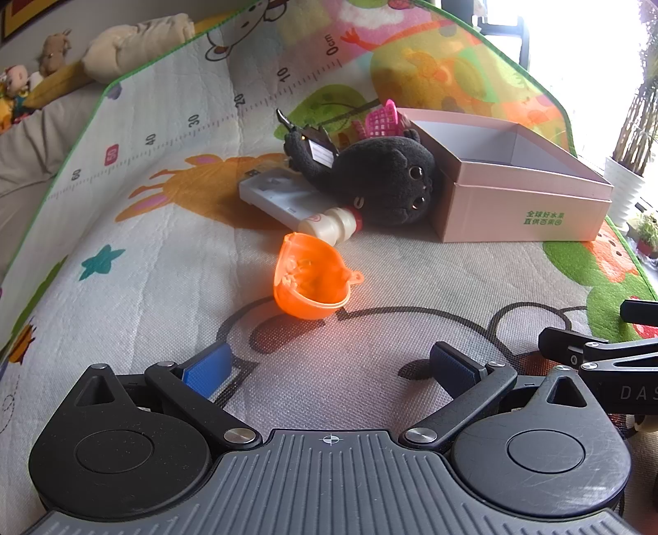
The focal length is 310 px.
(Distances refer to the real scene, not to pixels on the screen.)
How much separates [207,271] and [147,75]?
68.1cm

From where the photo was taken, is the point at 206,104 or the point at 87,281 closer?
the point at 87,281

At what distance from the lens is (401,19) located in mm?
383

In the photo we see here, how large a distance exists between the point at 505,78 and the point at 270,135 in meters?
0.415

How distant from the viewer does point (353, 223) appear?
222mm

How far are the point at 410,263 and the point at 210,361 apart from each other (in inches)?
5.96

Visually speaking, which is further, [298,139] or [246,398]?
[298,139]

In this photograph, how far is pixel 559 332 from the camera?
0.132 m

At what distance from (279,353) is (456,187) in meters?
0.163

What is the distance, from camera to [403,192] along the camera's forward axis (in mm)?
204

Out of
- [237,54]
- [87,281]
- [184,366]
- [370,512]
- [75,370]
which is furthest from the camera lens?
[237,54]

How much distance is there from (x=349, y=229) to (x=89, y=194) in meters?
0.558

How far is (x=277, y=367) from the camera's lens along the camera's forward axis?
15.1cm

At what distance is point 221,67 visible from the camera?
521 millimetres

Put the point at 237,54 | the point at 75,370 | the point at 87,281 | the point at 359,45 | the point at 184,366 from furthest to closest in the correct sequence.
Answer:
1. the point at 237,54
2. the point at 359,45
3. the point at 87,281
4. the point at 75,370
5. the point at 184,366

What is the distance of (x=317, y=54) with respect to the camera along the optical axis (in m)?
0.447

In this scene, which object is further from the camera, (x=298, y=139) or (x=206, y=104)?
(x=206, y=104)

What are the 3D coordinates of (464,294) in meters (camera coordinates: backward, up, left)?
(-0.190, -0.015, -0.089)

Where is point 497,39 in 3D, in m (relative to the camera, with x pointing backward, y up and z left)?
(-2.039, 2.288, -1.655)

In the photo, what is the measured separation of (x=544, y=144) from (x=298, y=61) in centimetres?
43.0

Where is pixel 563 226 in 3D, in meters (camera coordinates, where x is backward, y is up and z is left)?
(-0.226, 0.043, -0.221)

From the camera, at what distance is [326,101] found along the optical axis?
0.465 metres

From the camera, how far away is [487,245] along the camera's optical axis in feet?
0.760
